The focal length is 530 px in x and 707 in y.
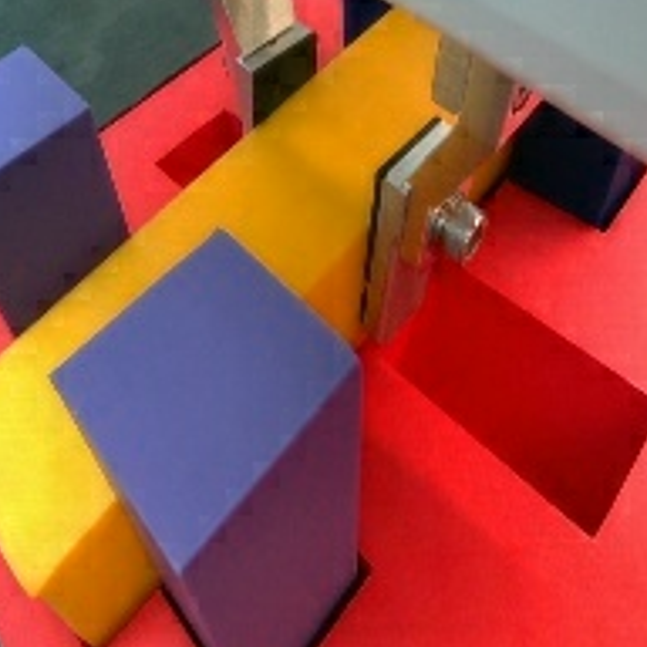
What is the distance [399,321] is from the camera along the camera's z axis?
0.130 m

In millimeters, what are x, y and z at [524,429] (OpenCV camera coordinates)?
(60, 24, 161)

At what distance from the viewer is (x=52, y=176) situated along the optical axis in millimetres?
103

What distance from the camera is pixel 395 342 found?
160 millimetres

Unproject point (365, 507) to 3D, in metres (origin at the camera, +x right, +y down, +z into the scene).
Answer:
(0.009, 0.031, 0.117)

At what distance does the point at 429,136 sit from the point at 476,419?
3.36 inches

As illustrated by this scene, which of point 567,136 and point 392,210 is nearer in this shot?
point 392,210

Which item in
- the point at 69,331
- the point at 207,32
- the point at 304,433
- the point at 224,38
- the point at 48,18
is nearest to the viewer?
the point at 304,433

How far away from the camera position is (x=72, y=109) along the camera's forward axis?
103 mm

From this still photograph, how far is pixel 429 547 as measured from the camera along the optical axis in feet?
0.363

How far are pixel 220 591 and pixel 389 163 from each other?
0.072 meters

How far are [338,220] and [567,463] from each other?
9.0 cm

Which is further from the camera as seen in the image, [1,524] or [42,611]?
[42,611]

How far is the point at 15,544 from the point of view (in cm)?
8.1

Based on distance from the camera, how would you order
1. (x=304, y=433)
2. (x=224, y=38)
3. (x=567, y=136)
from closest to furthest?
(x=304, y=433) → (x=224, y=38) → (x=567, y=136)

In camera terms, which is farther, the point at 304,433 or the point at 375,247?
the point at 375,247

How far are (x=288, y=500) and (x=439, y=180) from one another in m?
0.058

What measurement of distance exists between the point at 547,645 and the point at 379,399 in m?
0.053

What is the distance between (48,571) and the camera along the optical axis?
0.079 meters

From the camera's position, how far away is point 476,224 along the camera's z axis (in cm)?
10.5

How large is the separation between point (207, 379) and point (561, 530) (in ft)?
0.269

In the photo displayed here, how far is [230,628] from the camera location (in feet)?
0.240

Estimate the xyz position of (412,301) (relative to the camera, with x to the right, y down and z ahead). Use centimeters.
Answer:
(2.2, -0.4, 13.0)
